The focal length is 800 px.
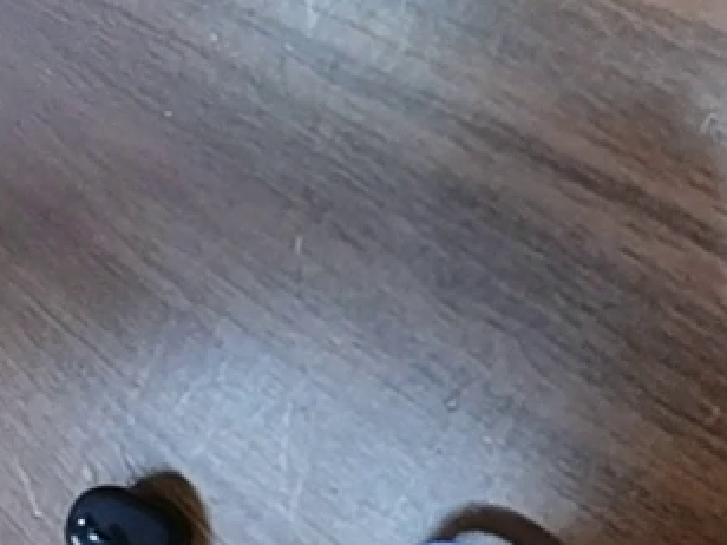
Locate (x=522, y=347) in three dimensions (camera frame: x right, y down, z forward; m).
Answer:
(0.019, 0.009, 0.096)

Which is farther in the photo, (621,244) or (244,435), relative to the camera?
(244,435)

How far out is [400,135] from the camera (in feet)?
0.335

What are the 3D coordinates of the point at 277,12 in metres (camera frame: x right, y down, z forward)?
(-0.013, -0.037, 0.110)

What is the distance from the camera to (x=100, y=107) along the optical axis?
0.404ft

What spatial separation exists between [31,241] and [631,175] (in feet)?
0.318

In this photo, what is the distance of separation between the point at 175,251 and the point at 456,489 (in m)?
0.053

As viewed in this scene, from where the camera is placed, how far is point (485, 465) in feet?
0.322

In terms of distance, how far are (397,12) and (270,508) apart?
71mm

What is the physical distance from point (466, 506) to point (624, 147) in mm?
49

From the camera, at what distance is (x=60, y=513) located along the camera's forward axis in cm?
12.8

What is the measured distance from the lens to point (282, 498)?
0.110m

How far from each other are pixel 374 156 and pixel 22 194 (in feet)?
0.218

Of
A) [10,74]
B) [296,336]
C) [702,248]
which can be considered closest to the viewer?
[702,248]

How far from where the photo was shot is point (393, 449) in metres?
0.103

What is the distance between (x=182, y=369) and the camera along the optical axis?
11.6 cm

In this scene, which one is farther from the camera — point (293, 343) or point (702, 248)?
point (293, 343)

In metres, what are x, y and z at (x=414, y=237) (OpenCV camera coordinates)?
(0.006, -0.004, 0.102)

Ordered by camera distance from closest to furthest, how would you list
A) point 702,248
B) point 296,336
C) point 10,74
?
point 702,248
point 296,336
point 10,74

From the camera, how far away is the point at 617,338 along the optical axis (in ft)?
0.300

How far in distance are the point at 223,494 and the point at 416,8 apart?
0.241ft

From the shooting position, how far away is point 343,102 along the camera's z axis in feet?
0.346

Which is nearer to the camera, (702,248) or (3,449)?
(702,248)
